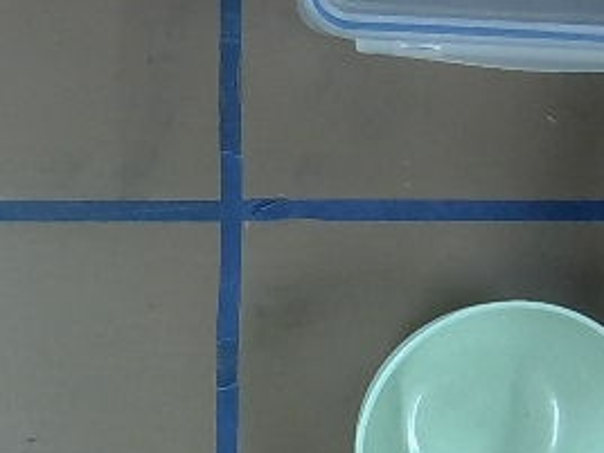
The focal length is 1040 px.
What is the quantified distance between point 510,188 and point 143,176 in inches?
6.79

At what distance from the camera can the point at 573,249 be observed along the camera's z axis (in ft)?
1.679

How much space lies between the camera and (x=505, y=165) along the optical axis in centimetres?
50.3

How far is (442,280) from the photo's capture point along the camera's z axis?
1.653ft

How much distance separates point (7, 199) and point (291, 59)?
5.70 inches

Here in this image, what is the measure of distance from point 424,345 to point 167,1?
19.8 cm

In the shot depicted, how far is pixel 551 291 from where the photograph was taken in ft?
1.680

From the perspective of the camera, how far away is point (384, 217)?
0.497m

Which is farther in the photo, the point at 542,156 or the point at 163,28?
the point at 542,156

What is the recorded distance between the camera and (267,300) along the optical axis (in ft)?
1.614

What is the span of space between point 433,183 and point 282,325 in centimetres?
9.7

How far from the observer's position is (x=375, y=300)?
500mm

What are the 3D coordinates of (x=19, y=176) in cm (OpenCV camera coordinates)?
(-12.9, -2.3, 46.9)

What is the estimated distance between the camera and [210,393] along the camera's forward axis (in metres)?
0.492

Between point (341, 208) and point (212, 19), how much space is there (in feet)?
0.344

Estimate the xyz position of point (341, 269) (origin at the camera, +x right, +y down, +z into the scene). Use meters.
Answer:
(0.018, 0.020, 0.496)

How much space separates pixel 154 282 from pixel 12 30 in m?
0.131

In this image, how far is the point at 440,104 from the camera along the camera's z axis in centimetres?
49.6

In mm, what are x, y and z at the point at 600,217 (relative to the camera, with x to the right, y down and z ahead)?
(140, -4, 512)
